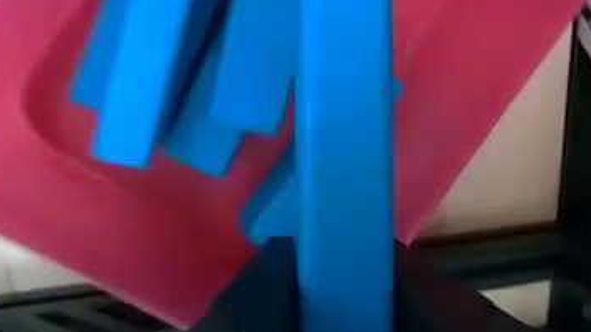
nearer the camera? the blue block at <343, 146> or point <501, 294>

The blue block at <343, 146> is closest.

How far away from the viewer does point <462, 331> sit?

It's roughly 2.6 in from the lens.

Which is further off, point <10, 200> or point <187, 274>?

It's point <187, 274>.

how about point <62, 9>, is it farther than 4 in from the camera
Answer yes or no.

Yes

Depth of point <303, 84> from the viewer?

Approximately 3.3 in.

